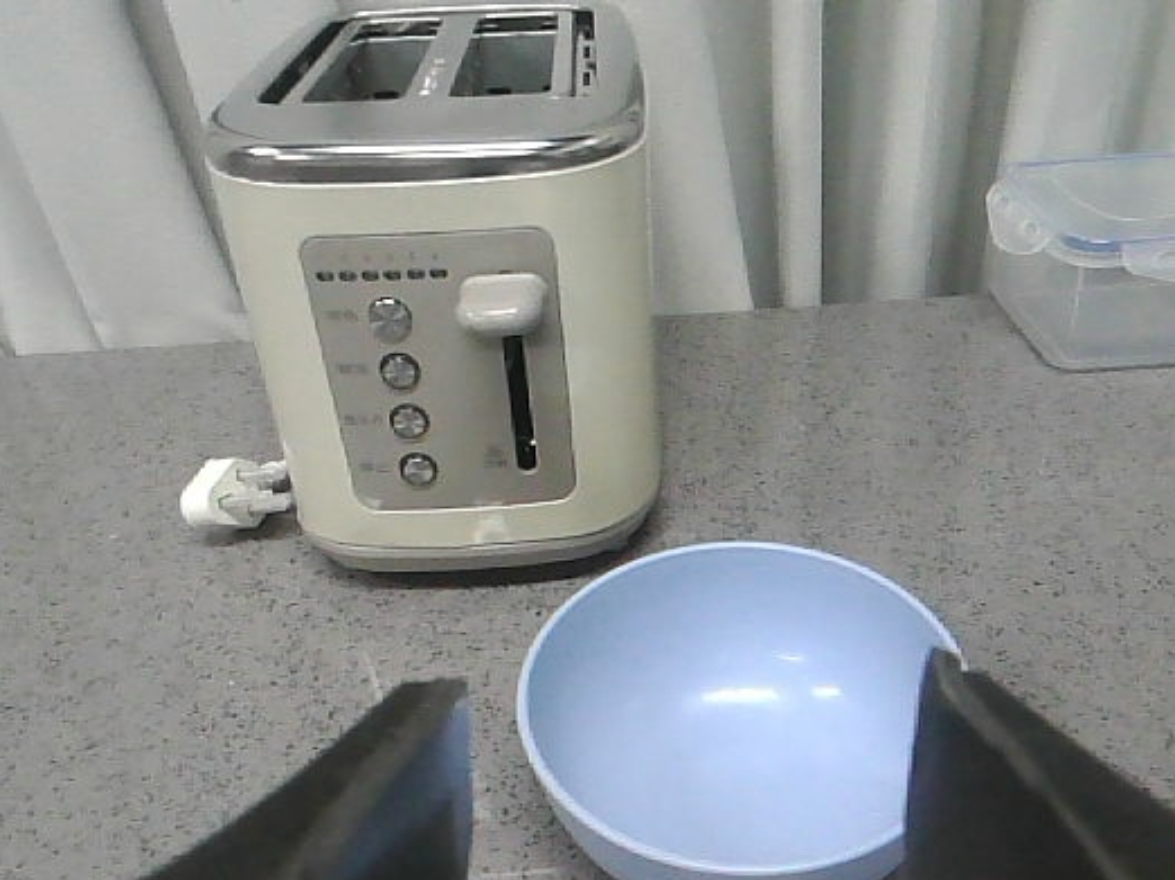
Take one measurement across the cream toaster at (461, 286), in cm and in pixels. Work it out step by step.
Physical size ≈ 14.0 cm
Edges: (243, 297), (648, 278)
Size in the image = √((648 − 243)² + (297 − 278)²) = 405 px
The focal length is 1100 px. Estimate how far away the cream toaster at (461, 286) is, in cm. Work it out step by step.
Distance = focal length × physical size / size in the image = 1100 × 14.0 / 405 = 38.0 cm
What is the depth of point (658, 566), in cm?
37.6
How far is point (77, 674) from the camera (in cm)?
41.7
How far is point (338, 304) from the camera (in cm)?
37.4
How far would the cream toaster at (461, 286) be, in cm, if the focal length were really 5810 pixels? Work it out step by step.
Distance = focal length × physical size / size in the image = 5810 × 14.0 / 405 = 200.8 cm
